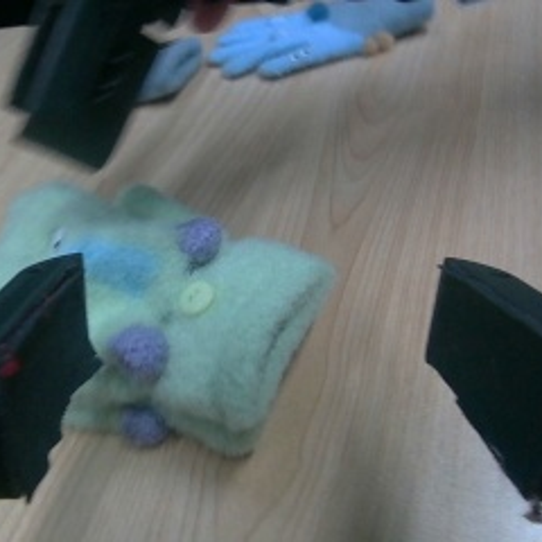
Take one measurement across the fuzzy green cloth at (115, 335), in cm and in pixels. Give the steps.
True size ≈ 8.2 cm
Opposite edges: (77, 427), (171, 202)
Size in the image = √((171 − 77)² + (427 − 202)²) = 244 px
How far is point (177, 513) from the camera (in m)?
0.139
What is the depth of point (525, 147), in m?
0.206
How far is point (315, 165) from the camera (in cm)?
23.0
